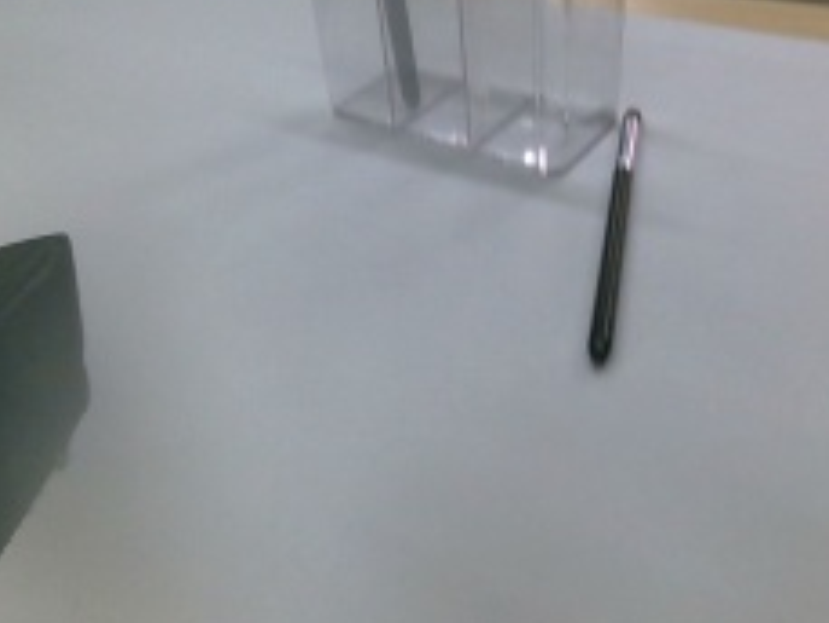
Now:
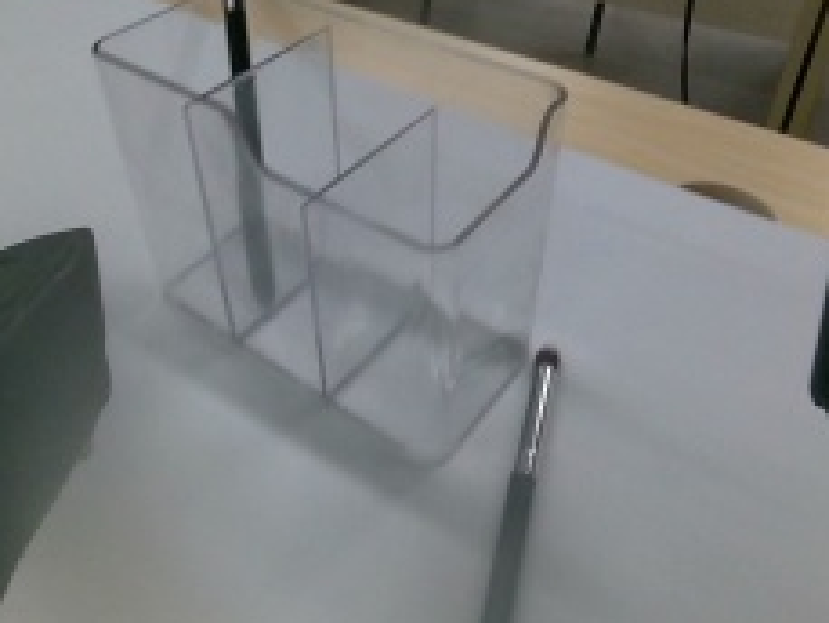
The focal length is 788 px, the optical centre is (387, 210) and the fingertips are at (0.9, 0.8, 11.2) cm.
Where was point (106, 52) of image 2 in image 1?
out of view
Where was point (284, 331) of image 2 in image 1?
[435, 120]
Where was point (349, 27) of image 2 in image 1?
out of view
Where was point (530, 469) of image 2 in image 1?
[628, 168]
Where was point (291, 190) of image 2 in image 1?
out of view
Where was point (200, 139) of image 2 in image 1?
out of view
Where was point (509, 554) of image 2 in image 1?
[619, 210]
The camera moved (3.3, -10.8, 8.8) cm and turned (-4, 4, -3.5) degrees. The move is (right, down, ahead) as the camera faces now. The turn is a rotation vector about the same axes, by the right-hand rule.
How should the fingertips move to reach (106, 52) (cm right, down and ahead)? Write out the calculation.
In image 1: out of view, so can't triangulate
Depth ≈ 23.3 cm
Right of the camera = (x − centre x) × depth ÷ focal length = (106 − 387) × 23.3 ÷ 788 = -8.3 cm
Down from the camera = (y − centre y) × depth ÷ focal length = (52 − 210) × 23.3 ÷ 788 = -4.7 cm
From the fingertips = (right, down, depth) − fingertips = (-8.3, -4.7, 23.3) − (0.9, 0.8, 11.2) = (-9.2, -5.5, 12.1) cm
Between the fingers? no
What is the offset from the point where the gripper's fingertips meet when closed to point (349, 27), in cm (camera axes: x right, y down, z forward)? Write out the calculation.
In image 1: out of view, so can't triangulate
Depth ≈ 24.0 cm
Right of the camera = (x − centre x) × depth ÷ focal length = (349 − 387) × 24.0 ÷ 788 = -1.2 cm
Down from the camera = (y − centre y) × depth ÷ focal length = (27 − 210) × 24.0 ÷ 788 = -5.6 cm
From the fingertips = (right, down, depth) − fingertips = (-1.2, -5.6, 24.0) − (0.9, 0.8, 11.2) = (-2.1, -6.4, 12.8) cm
Between the fingers? no
